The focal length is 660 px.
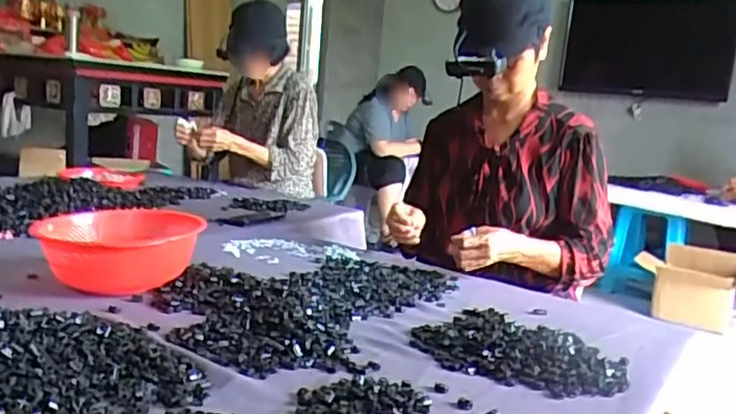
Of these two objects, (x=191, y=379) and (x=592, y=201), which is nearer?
(x=191, y=379)

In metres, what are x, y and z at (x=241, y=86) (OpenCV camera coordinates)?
(-0.412, -0.393, 2.141)

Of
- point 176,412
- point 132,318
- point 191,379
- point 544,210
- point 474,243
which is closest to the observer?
point 176,412

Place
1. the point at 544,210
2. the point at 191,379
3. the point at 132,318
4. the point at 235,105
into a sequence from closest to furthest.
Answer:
the point at 191,379, the point at 132,318, the point at 544,210, the point at 235,105

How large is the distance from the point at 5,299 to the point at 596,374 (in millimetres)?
769

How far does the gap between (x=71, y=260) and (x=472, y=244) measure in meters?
0.64

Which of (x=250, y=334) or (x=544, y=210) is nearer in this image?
(x=250, y=334)

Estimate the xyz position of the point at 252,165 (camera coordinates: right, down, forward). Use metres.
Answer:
(-0.353, -0.127, 2.003)

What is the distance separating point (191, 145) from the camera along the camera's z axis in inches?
77.54

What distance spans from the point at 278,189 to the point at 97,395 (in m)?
1.44

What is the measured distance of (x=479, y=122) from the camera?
4.502 feet

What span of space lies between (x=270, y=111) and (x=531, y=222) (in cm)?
102.8

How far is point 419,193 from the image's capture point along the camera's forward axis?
140.7 centimetres

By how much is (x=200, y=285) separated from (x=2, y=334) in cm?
33.6

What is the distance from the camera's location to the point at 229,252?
123.2 cm

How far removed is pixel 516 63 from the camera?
1195 mm

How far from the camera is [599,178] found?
1.30 m

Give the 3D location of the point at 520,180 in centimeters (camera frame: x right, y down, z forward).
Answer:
(30.5, -5.3, 131.3)

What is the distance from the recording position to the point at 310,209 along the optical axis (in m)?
1.80

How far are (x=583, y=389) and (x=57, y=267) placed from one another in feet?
2.28

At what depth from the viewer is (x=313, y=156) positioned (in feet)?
7.11

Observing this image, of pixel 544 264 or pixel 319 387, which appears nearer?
pixel 319 387

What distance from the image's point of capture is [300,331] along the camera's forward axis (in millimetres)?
799
